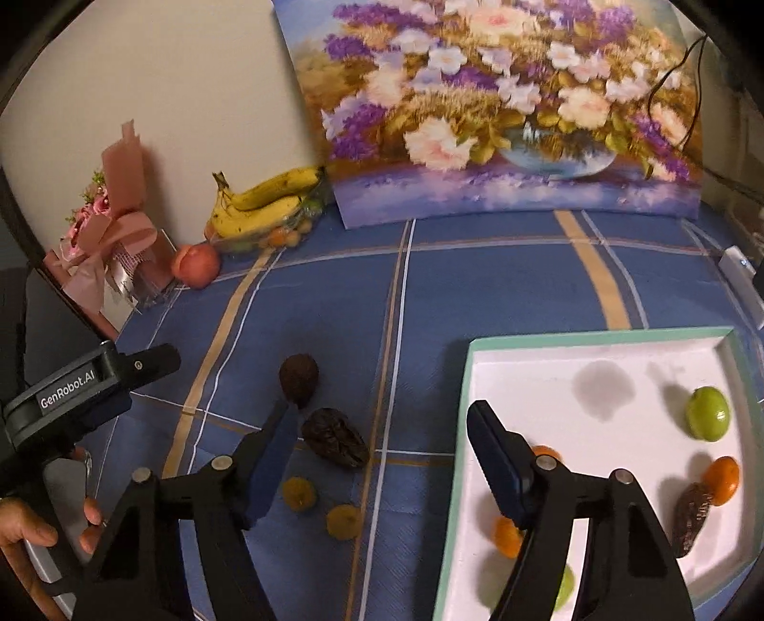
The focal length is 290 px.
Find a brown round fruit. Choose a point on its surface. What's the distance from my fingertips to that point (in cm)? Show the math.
Where the fingertips would meet: pixel (383, 409), depth ≈ 12.9 cm
Brown round fruit: pixel (299, 379), depth ≈ 23.5 cm
Ahead = object depth − fingertip depth = 23.5 − 12.9 = 10.6 cm
Right of the fingertips ≈ -6.9 cm
Down from the fingertips ≈ 0.6 cm
Straight-line distance = √(ahead² + right² + down²) = √(10.6² + (-6.9)² + 0.6²) = 12.7 cm
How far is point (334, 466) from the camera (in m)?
0.204
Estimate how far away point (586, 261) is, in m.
0.246
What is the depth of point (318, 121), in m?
0.301
